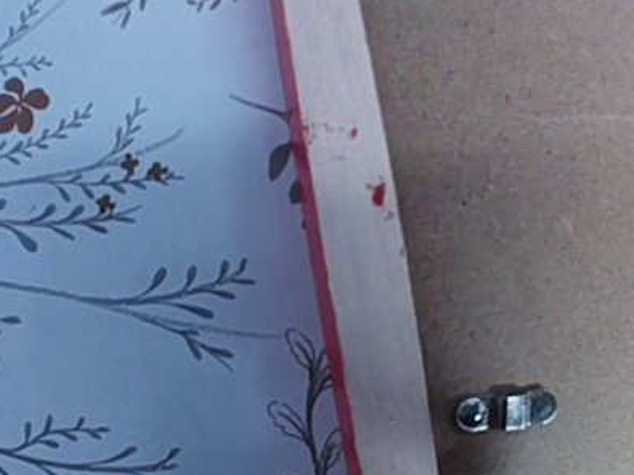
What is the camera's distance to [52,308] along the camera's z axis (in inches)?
4.34

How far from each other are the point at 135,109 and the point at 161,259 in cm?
3.4

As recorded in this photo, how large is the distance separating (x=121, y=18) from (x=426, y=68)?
7.2 centimetres

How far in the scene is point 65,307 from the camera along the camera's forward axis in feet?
0.364

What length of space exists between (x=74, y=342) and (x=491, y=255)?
0.095 metres

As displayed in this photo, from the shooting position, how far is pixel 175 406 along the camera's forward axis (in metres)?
0.113

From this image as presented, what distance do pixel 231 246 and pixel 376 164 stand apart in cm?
3.6

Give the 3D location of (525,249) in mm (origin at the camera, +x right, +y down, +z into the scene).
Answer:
(48, 3, 120)

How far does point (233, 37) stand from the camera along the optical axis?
0.119 meters

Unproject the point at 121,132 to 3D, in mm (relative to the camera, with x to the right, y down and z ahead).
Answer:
(-43, -23, 115)

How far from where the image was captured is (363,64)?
102 millimetres

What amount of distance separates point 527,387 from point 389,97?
74 mm

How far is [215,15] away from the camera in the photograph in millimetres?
119

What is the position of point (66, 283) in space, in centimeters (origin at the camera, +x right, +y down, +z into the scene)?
(-5.5, 1.0, 11.1)

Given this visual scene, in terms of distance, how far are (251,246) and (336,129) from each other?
3.2cm

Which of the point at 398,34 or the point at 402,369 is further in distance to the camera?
the point at 398,34

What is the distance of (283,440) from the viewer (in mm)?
115

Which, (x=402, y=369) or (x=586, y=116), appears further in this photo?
(x=586, y=116)

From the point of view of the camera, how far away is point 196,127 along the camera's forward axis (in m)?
0.117

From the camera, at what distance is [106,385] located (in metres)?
0.111
